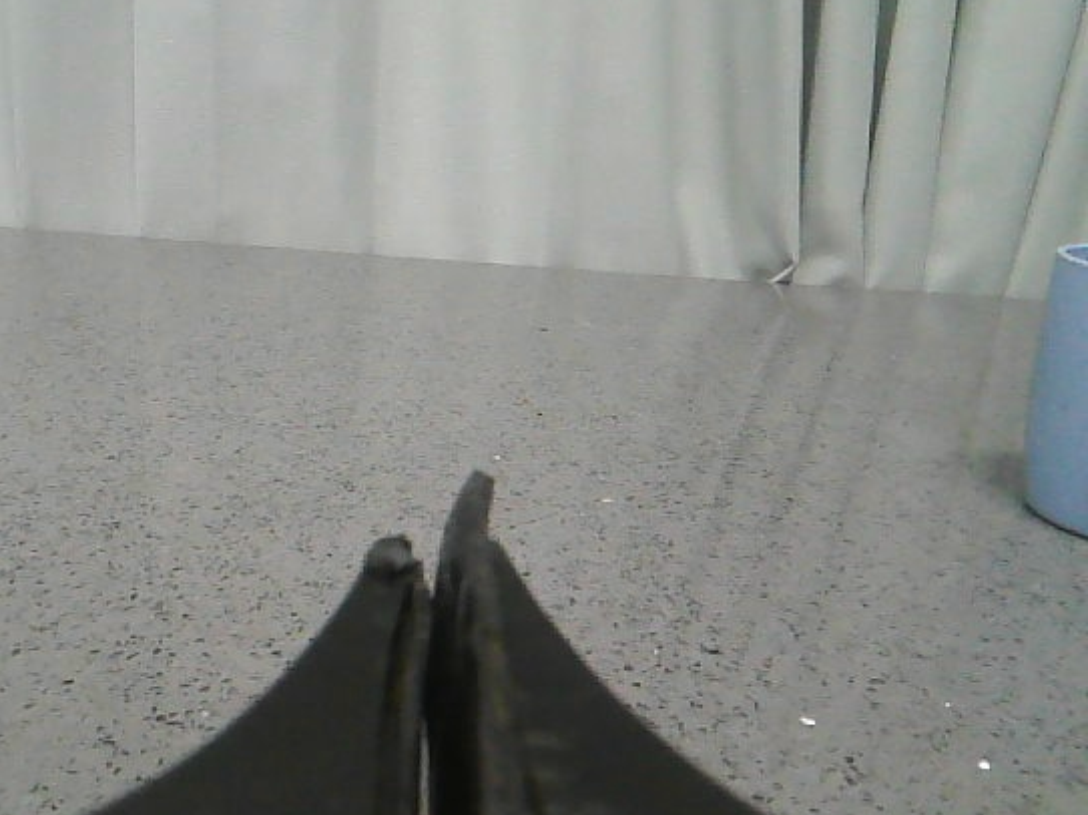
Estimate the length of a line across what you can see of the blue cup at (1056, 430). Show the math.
Actual span ≈ 10.6 cm
Endpoints: (1056, 257), (1056, 524)
Span in the image = 524 − 257 = 267 px
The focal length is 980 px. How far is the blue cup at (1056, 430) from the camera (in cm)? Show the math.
Distance from the camera = focal length × actual span / span in the image = 980 × 10.6 / 267 = 38.9 cm
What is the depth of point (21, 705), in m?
0.252
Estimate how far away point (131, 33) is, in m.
0.724
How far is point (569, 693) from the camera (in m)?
0.083
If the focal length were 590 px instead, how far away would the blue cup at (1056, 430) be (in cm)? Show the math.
Distance from the camera = focal length × actual span / span in the image = 590 × 10.6 / 267 = 23.4 cm
